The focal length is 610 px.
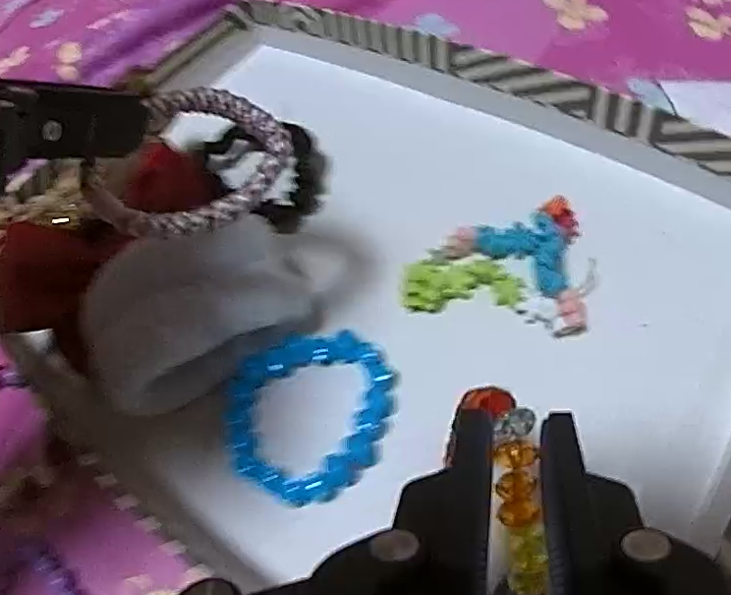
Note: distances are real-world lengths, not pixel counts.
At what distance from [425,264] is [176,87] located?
0.194 metres

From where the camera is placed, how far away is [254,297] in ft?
0.664

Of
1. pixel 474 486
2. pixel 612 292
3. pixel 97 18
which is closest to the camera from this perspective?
pixel 474 486

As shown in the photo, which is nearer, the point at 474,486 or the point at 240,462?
the point at 474,486

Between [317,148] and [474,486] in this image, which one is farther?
[317,148]

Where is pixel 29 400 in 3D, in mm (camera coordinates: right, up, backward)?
(-155, -46, -241)

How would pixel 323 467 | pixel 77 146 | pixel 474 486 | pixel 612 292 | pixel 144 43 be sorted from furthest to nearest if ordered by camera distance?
pixel 144 43 → pixel 612 292 → pixel 323 467 → pixel 77 146 → pixel 474 486

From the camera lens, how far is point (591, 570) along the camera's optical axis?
6.9cm

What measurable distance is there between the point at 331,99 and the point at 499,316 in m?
0.159

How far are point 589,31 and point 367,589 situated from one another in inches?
13.39

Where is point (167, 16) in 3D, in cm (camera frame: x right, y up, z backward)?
(-15.3, 19.7, -38.7)

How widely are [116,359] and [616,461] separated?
0.168 metres

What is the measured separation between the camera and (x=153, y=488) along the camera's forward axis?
205 millimetres

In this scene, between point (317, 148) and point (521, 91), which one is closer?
point (521, 91)

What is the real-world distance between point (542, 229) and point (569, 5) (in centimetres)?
20.1

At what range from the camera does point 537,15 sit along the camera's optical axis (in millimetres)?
329

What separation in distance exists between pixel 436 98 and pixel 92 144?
0.186 meters

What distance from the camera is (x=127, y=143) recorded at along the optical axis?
0.166 meters

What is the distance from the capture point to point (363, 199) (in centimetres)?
26.2

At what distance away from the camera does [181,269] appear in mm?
196

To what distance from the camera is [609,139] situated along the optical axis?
239mm

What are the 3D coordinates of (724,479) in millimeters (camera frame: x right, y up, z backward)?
(112, -61, -162)

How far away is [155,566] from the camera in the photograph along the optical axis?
0.625 feet
